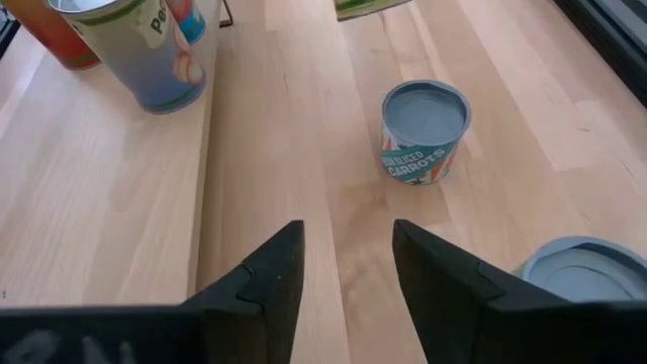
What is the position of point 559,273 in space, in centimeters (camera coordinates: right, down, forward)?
(11.4, 4.4, 15.6)

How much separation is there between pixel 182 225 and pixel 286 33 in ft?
0.919

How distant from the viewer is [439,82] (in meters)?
0.256

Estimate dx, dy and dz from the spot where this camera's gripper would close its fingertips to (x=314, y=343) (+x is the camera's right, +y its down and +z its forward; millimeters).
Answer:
(-17, 94, 118)

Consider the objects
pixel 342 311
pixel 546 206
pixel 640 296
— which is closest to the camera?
pixel 640 296

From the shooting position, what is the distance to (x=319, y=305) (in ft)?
0.784

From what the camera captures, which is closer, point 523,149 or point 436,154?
point 436,154

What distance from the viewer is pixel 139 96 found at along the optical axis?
0.914 feet

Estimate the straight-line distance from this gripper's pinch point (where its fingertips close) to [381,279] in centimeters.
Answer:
14.8

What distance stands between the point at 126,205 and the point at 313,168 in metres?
0.154

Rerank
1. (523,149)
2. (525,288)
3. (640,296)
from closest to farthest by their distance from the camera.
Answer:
(525,288) < (640,296) < (523,149)

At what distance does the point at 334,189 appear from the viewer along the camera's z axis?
286mm

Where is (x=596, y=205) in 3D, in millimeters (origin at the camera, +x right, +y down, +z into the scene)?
(213, 19, 252)

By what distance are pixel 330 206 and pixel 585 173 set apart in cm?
21.3

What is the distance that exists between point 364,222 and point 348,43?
8.88 inches

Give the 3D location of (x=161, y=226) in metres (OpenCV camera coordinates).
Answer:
(-0.117, 0.033, 0.234)

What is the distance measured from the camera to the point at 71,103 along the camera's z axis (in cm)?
31.5

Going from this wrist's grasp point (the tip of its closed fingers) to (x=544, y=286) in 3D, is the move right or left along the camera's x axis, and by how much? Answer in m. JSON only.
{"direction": "right", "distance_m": 0.094}

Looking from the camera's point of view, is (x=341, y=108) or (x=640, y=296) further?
(x=341, y=108)

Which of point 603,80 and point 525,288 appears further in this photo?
point 603,80

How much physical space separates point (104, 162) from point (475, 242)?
0.307m

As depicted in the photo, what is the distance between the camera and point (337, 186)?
28.7 centimetres

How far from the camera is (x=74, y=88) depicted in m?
0.326

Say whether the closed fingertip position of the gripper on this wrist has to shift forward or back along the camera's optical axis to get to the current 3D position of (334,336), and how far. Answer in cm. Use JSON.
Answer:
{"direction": "forward", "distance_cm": 11.9}

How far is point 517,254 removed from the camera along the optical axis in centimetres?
24.1

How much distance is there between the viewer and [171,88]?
10.87 inches

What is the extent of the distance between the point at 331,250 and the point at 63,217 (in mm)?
208
